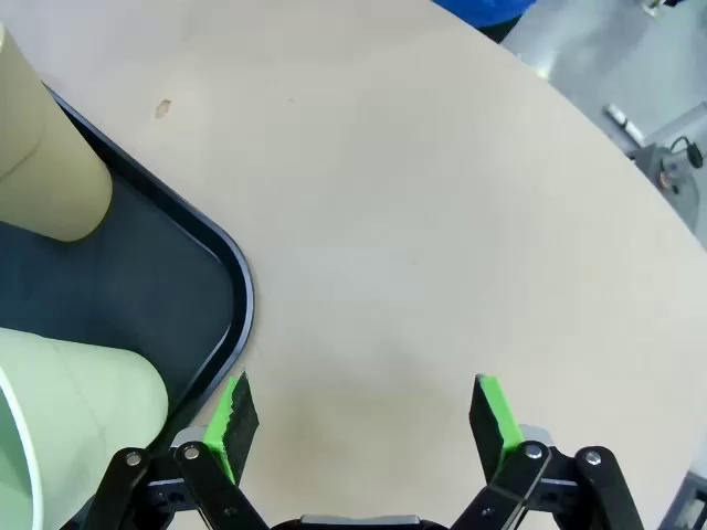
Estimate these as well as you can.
How do pixel (425, 110) and pixel (218, 309) compare, which is closer to the camera?
pixel (218, 309)
Any idea how far pixel (261, 171) is from pixel (147, 53), in metres?
0.157 m
In three-dimensional space, how far apart are pixel (563, 263) and pixel (295, 110), in metres?
0.234 m
What's the length of the vector from pixel (218, 309) to pixel (206, 250), in metres?
0.039 m
